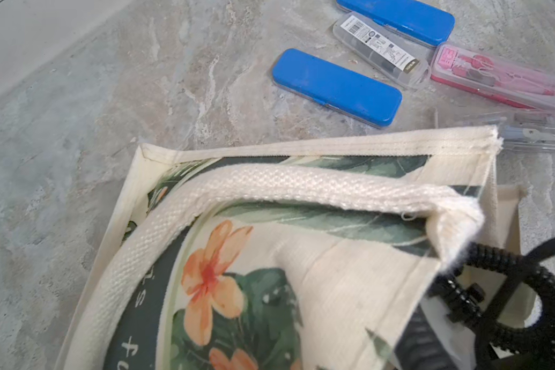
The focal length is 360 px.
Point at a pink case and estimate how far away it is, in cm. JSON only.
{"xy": [511, 84], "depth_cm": 42.2}
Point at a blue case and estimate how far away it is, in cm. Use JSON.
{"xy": [368, 100], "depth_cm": 42.5}
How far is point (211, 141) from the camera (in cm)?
41.8
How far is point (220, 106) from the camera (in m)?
0.44
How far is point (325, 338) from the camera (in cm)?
8.5
